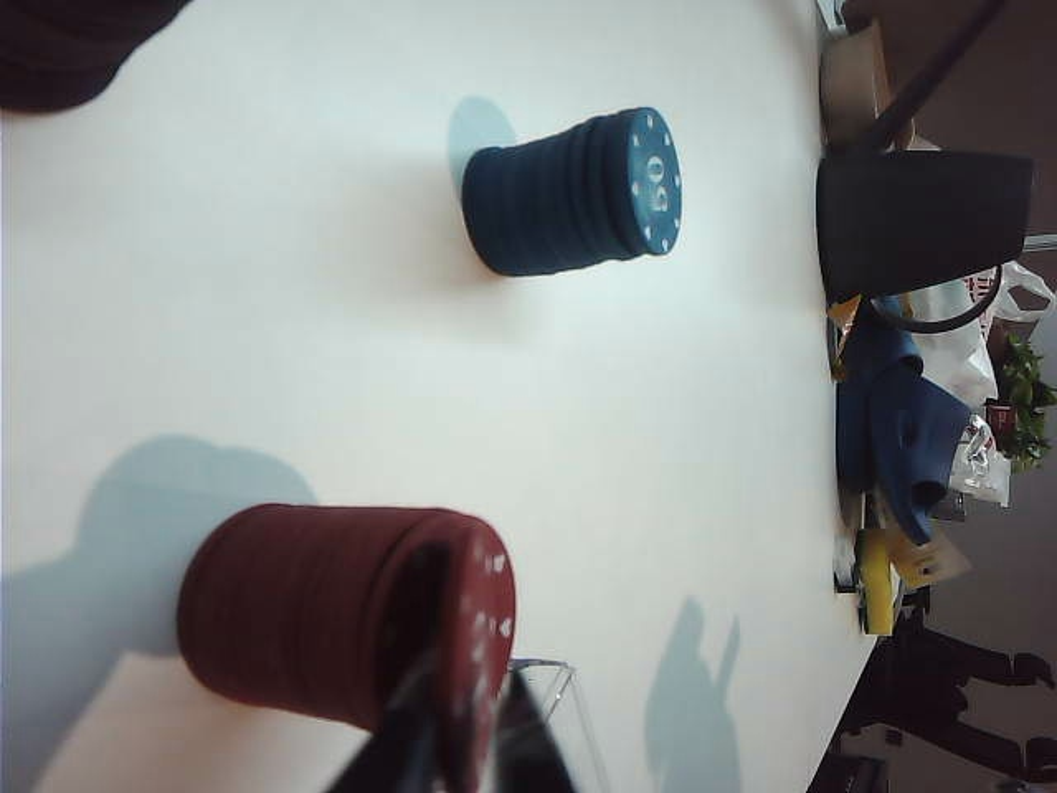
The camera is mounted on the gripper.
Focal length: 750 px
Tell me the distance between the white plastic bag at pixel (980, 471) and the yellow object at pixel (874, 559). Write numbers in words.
Twelve inches.
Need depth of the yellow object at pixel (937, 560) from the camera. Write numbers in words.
Thirty-three inches.
